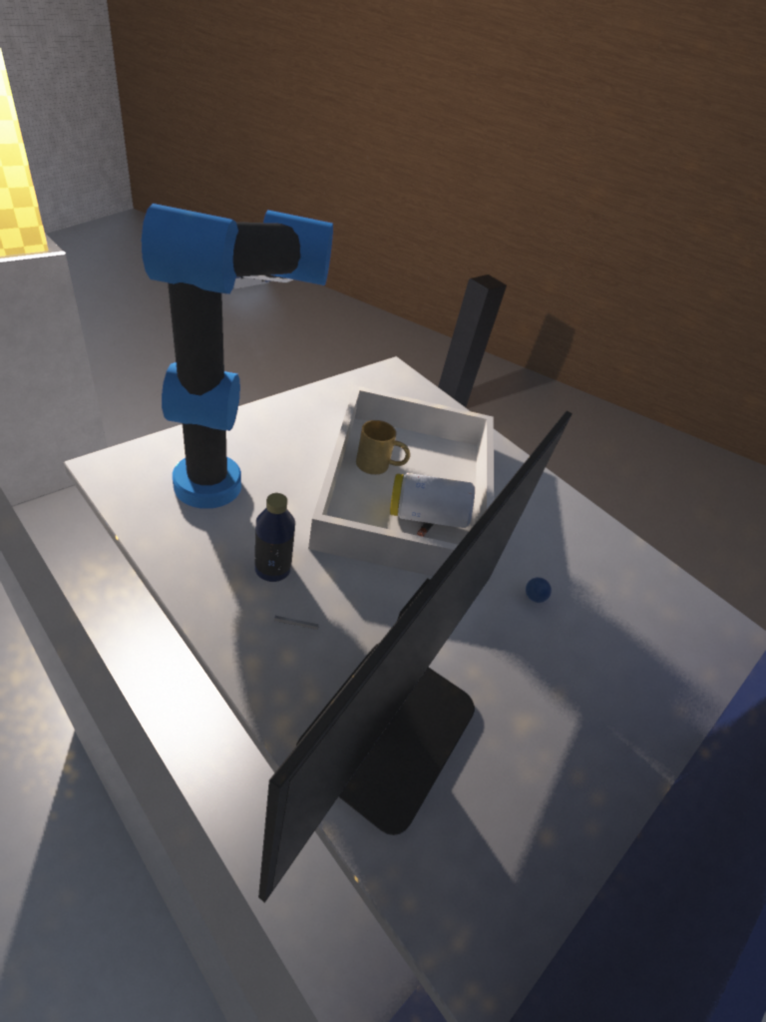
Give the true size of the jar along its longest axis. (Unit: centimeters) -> 13.8 centimeters
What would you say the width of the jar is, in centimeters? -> 8.0 centimeters
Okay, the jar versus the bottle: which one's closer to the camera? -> the bottle
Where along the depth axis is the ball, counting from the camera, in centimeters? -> 93.1 centimeters
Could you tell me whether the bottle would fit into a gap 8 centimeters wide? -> yep
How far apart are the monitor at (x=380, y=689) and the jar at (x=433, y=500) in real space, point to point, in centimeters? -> 54.5 centimeters
